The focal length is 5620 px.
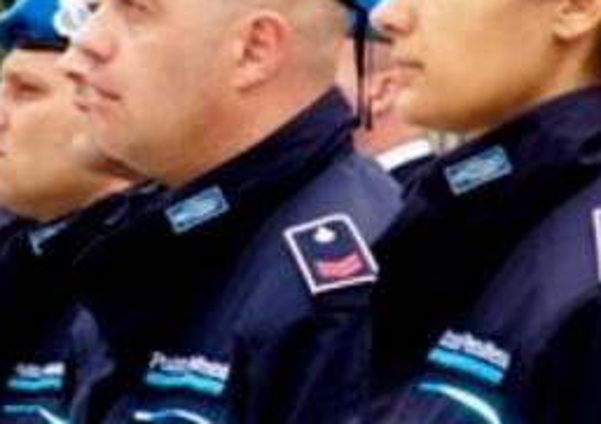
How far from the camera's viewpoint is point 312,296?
8.69 metres

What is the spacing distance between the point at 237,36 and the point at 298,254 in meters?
0.43

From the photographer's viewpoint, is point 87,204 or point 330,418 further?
point 87,204

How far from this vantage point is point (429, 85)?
26.6 ft

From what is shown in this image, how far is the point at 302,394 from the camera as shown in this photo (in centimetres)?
857

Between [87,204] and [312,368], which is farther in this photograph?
[87,204]

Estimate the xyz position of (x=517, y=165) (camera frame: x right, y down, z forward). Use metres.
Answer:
(0.31, -0.07, 8.00)

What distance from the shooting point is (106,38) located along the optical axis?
9.04 metres

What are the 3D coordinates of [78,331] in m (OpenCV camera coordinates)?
(-0.38, 0.21, 9.70)

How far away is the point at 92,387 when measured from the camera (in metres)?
9.04

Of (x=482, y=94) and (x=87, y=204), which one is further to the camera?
(x=87, y=204)

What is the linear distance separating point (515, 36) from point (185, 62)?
106 centimetres

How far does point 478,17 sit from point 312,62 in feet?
3.49

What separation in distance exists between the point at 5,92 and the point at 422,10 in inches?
126

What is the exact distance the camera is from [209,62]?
29.6ft

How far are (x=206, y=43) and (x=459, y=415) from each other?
1.33 metres

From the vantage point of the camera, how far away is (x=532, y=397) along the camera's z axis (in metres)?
7.79

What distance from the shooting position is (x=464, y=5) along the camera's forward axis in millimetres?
8070

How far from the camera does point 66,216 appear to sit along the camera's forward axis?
1077cm

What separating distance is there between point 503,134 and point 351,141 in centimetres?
107

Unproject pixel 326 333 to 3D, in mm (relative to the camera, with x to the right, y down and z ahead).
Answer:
(39, 186, 8629)
